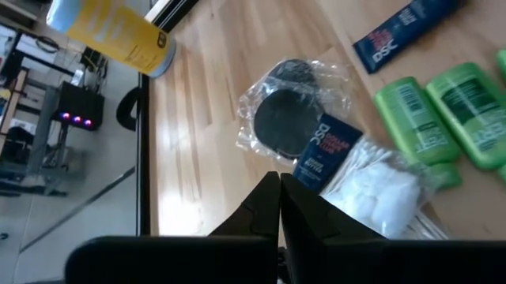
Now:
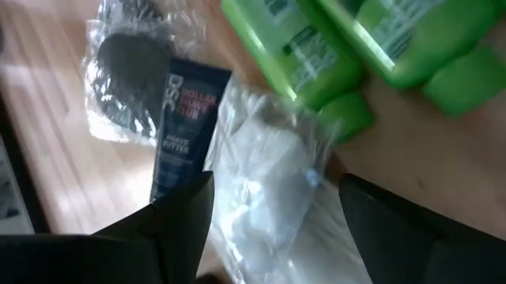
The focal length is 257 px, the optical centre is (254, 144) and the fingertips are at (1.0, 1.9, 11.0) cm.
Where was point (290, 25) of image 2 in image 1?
[420, 119]
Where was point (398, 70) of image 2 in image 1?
[483, 158]
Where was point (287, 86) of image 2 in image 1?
[409, 149]
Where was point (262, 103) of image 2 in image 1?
[389, 155]
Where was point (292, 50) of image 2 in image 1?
[416, 132]
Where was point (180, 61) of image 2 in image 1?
[331, 117]
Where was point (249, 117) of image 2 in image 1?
[377, 161]
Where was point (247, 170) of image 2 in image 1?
[376, 189]
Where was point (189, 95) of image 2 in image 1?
[331, 138]
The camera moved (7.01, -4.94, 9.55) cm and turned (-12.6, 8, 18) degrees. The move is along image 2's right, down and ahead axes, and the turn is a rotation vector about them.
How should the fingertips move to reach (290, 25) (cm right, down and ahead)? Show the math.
In image 1: (420, 119)
Lens distortion: small
Corrected for the turn = (420, 119) rotated by (12.6, -8, -18) degrees = (358, 19)
Disparity in x = 358 - 290 = 68 px
Pixels from centre = 358 - 254 = 104 px
Depth = (focal length × move right - pixels from centre × move ahead) / disparity = (257 × 7.01 - 104 × 9.55) / 68 = (1801.57 - 993.2) / 68 = 808.37 / 68 = 11.9 cm
Right of the camera = (x - centre x) × depth / focal length = (290 - 254) × 11.9 / 257 = 1.7 cm
Down from the camera = (y - centre y) × depth / focal length = (25 - 144) × 11.9 / 257 = -5.5 cm
Offset = (right, down, depth) - fingertips = (1.7, -5.5, 11.9) - (1.0, 1.9, 11.0) = (0.7, -7.4, 0.9) cm
Between the fingers? no
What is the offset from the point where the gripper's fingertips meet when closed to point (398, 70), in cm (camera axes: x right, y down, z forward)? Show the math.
In image 1: (483, 158)
Lens distortion: small
Corrected for the turn = (483, 158) rotated by (12.6, -8, -18) degrees = (419, 41)
Disparity in y = 41 - 70 = -29 px
Pixels from centre = 41 - 144 = -103 px
Depth = (focal length × move down - pixels from centre × move ahead) / disparity = (257 × (-4.94) - (-103) × 9.55) / (-29) = (-1269.58 - (-983.65)) / (-29) = -285.93 / (-29) = 9.9 cm
Right of the camera = (x - centre x) × depth / focal length = (398 - 254) × 9.9 / 257 = 5.5 cm
Down from the camera = (y - centre y) × depth / focal length = (70 - 144) × 9.9 / 257 = -2.9 cm
Offset = (right, down, depth) - fingertips = (5.5, -2.9, 9.9) - (1.0, 1.9, 11.0) = (4.5, -4.8, -1.1) cm
Between the fingers? no
